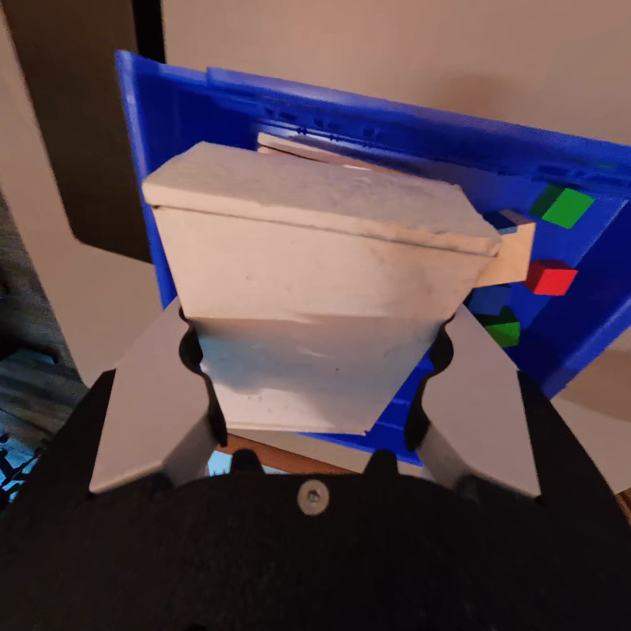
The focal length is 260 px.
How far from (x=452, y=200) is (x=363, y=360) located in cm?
7.3

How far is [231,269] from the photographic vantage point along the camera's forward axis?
9.0 centimetres

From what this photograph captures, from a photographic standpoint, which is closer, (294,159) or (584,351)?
(294,159)

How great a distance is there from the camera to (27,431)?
7.667 feet

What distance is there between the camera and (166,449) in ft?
0.20

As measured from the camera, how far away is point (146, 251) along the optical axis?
0.27 metres

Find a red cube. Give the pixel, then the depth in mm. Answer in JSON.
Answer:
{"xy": [551, 278], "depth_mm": 193}

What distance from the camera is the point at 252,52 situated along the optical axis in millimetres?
170

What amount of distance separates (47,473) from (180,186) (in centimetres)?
7.5

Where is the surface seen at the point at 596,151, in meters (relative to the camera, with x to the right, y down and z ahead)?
(0.098, -0.057, 0.092)

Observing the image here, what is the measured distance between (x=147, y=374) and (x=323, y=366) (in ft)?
0.23

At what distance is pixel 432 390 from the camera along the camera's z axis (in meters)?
0.08

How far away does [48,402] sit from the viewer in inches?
79.02

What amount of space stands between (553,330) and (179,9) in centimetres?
34.5

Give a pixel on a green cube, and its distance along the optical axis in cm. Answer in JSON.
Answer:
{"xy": [565, 208], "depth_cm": 16.8}

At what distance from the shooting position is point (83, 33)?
7.03 inches

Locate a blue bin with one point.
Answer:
(211, 102)

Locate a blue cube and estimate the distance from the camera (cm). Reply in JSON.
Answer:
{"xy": [490, 300], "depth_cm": 20.4}

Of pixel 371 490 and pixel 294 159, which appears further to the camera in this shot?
pixel 294 159

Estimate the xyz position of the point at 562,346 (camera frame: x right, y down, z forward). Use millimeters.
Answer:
(189, 24, 203)

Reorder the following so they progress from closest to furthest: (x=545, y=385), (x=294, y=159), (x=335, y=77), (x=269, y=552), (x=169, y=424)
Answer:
1. (x=269, y=552)
2. (x=169, y=424)
3. (x=294, y=159)
4. (x=335, y=77)
5. (x=545, y=385)
